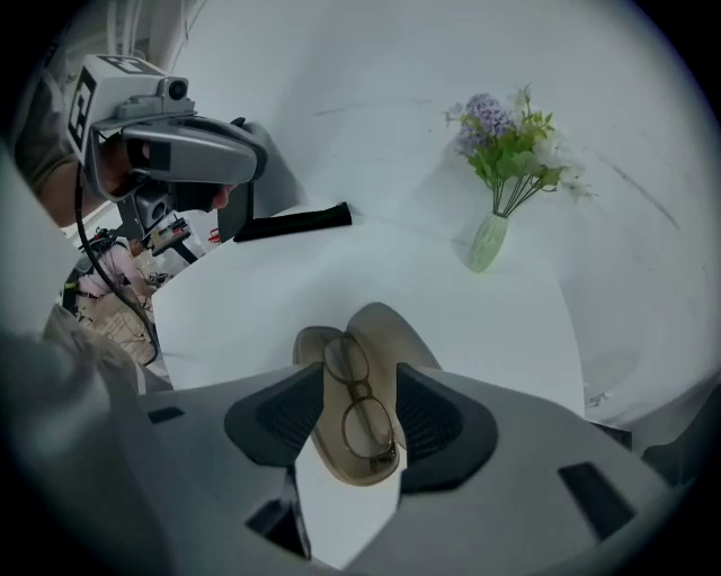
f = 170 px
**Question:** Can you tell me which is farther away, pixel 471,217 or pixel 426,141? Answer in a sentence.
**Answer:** Pixel 471,217 is farther.

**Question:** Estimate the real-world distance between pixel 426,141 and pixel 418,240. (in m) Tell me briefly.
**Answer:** Just about 0.237 m.

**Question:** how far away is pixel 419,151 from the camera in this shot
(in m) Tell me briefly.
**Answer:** Looks like 0.321 m.

